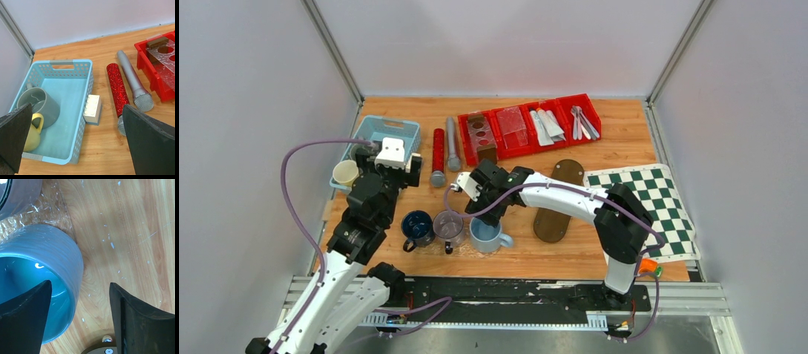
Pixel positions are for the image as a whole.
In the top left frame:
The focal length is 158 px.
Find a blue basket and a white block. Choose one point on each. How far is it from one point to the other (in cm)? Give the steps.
Blue basket: at (81, 120), depth ~ 40.0 cm
White block: at (92, 107), depth ~ 40.3 cm
Difference across the image ~ 4.3 cm
Depth difference = 40.3 - 40.0 = 0.3 cm
Total distance = sqrt(difference across the image**2 + depth difference**2) = sqrt(4.3**2 + 0.3**2) = 4.3 cm
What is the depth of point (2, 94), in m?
0.535
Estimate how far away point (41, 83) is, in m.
0.578
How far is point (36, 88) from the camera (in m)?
0.453
